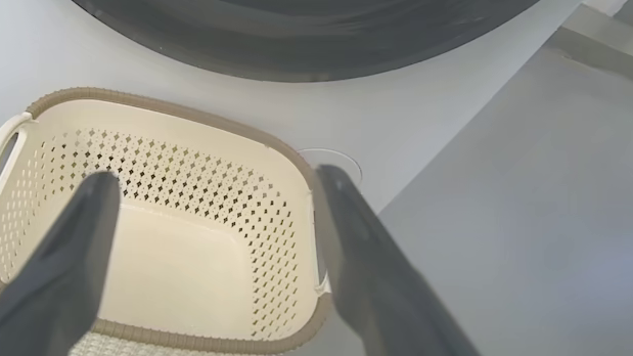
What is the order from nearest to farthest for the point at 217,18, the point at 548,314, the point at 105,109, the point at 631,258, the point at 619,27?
the point at 217,18
the point at 105,109
the point at 548,314
the point at 631,258
the point at 619,27

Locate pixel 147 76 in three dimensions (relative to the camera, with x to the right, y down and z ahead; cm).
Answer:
(-15.5, -9.2, 44.5)

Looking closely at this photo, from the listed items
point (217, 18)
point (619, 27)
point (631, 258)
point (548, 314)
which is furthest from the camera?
point (619, 27)

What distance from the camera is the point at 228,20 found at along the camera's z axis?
363mm

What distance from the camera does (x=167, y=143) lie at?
492mm

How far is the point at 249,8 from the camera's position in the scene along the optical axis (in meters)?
0.359

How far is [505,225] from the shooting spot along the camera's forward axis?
31.27 inches

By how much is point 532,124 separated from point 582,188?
149 millimetres

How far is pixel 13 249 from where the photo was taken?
1.387 ft

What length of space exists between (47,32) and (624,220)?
3.102ft

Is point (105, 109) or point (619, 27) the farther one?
point (619, 27)

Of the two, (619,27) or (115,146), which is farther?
(619,27)

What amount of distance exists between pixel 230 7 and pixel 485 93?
0.837 feet

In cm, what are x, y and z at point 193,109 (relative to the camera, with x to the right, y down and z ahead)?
(-11.7, -6.3, 47.4)

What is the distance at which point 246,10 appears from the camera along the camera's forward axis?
14.17 inches

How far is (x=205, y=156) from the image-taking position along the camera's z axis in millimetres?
509

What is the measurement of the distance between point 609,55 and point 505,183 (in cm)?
78.6

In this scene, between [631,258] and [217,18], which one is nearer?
[217,18]

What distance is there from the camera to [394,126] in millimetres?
515

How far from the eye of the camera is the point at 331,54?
1.258ft

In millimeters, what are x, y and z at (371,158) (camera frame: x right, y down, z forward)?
(57, -21, 552)

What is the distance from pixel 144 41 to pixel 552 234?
690 mm

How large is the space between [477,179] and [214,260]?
1.517 ft
